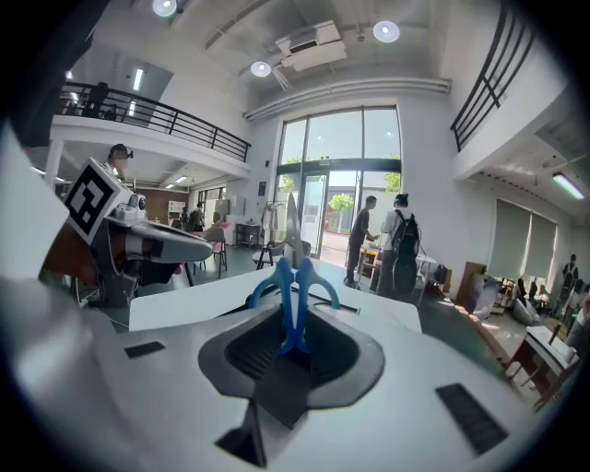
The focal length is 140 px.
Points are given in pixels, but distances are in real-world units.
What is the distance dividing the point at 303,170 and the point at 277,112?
2455mm

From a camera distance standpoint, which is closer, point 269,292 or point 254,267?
point 269,292

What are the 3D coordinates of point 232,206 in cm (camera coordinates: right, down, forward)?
(-223.6, -108.6, 449.1)

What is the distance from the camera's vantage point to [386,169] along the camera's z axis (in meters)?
2.75

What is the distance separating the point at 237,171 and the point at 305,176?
2280 millimetres

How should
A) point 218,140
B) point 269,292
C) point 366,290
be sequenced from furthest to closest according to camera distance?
point 218,140, point 366,290, point 269,292

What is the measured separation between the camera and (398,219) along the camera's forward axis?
1.47m

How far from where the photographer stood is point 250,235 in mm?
4323

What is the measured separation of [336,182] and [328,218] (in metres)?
1.00

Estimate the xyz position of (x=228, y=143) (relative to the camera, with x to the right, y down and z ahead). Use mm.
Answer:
(-2273, -3092, 3775)

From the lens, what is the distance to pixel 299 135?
3.84 metres

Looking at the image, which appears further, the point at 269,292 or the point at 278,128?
the point at 278,128

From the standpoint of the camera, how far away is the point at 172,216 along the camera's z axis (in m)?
5.03

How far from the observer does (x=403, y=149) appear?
236.3cm

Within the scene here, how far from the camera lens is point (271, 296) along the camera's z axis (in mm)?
361

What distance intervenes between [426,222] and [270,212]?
396.6cm

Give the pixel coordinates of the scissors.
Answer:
(294, 293)

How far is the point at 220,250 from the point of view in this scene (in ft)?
7.13
